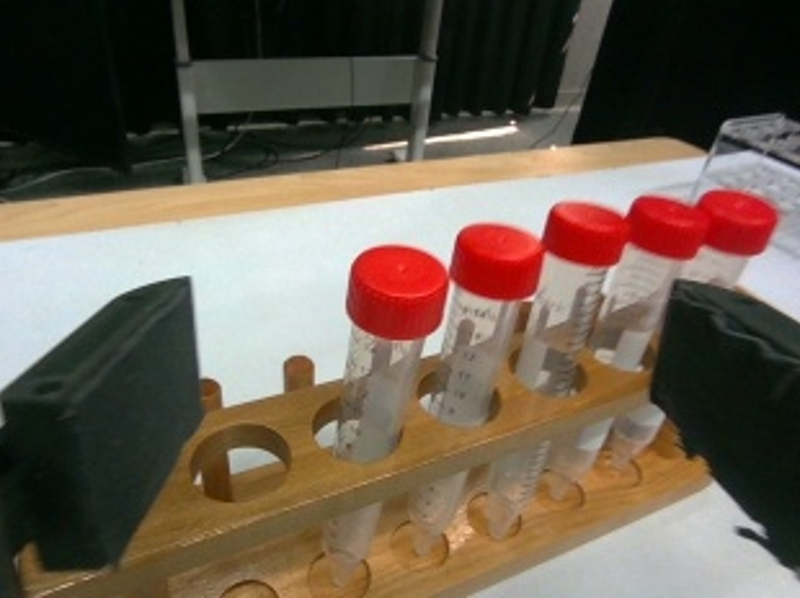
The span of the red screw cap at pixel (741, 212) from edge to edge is 1.7 cm.
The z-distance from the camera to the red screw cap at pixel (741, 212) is 15.4 cm.
